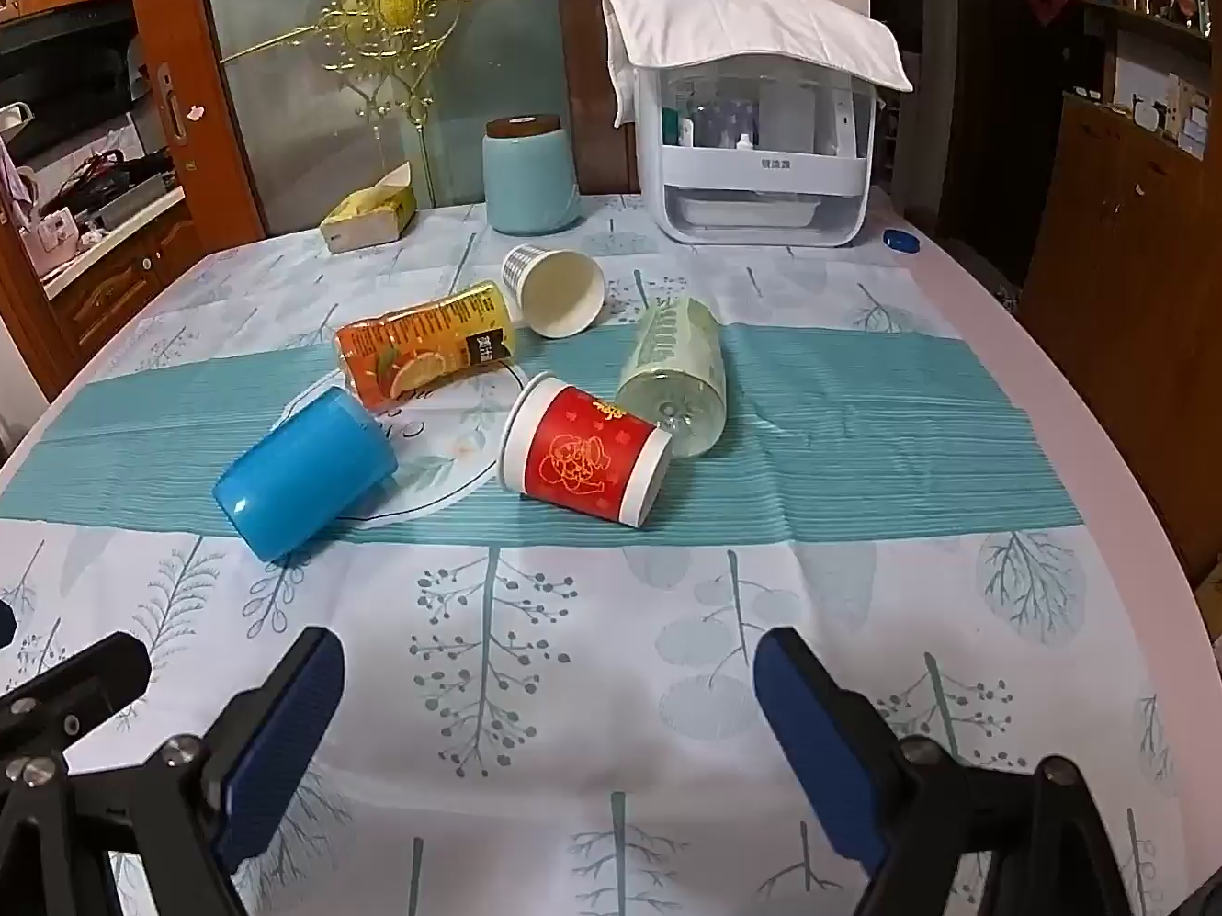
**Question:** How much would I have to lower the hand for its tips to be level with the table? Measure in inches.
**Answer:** 4.7 inches.

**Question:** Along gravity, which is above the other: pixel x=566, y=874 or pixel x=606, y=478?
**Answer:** Pixel x=606, y=478.

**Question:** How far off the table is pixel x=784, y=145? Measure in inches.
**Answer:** 4.6 inches.

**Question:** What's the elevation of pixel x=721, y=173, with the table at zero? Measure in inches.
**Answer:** 3.5 inches.

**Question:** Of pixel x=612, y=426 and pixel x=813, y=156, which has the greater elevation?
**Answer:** Pixel x=813, y=156.

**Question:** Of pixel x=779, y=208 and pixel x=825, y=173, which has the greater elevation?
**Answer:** Pixel x=825, y=173.

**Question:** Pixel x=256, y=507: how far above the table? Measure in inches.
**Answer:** 1.8 inches.

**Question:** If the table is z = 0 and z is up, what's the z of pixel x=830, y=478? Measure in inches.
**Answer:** 0.0 inches.

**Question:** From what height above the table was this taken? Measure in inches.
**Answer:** 9.3 inches.

